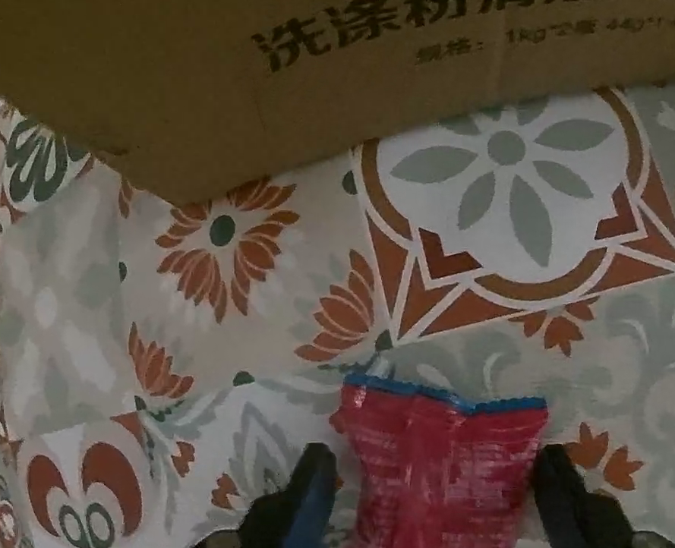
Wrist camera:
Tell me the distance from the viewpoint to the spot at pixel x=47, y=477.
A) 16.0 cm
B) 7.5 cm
A
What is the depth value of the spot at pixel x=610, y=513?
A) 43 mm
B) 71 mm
B
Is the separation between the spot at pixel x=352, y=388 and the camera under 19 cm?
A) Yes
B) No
A
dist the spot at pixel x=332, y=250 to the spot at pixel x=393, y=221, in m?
0.020 m
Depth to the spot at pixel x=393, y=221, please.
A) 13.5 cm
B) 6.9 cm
A
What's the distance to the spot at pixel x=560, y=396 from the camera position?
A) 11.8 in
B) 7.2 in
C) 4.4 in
C
